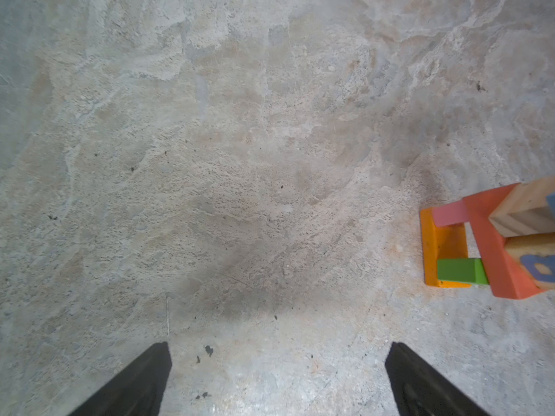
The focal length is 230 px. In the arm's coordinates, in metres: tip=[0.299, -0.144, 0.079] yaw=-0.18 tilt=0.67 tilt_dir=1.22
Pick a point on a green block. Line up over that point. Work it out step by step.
Green block: pixel (464, 270)
Where the gripper would land: (262, 318)
Error right in the image ~ 0.129 m
Error up in the image ~ 0.032 m
Image right, in the arm's axes = (cos(yaw), sin(yaw)) = (cos(-0.18), sin(-0.18)) = (0.984, -0.179)
Image up, in the arm's axes = (-sin(yaw), cos(yaw)) = (0.179, 0.984)
Move = error right * image right + error up * image up = 0.129 * (0.984, -0.179) + 0.032 * (0.179, 0.984) = (0.133, 0.008) m
New position = tip + move = (0.299, -0.144) + (0.133, 0.008) = (0.432, -0.136) m
Distance to move = sqrt(0.133**2 + 0.008**2) = 0.133 m
Lined up before the move (within 0.02 m)? 0.133 >= 0.02, so no
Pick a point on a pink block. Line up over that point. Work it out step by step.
Pink block: pixel (450, 214)
Where the gripper would land: (262, 318)
Error right in the image ~ 0.131 m
Error up in the image ~ 0.069 m
Image right, in the arm's axes = (cos(yaw), sin(yaw)) = (cos(-0.18), sin(-0.18)) = (0.984, -0.179)
Image up, in the arm's axes = (-sin(yaw), cos(yaw)) = (0.179, 0.984)
Move = error right * image right + error up * image up = 0.131 * (0.984, -0.179) + 0.069 * (0.179, 0.984) = (0.141, 0.044) m
New position = tip + move = (0.299, -0.144) + (0.141, 0.044) = (0.440, -0.100) m
Distance to move = sqrt(0.141**2 + 0.044**2) = 0.148 m
Lined up before the move (within 0.02 m)? 0.148 >= 0.02, so no
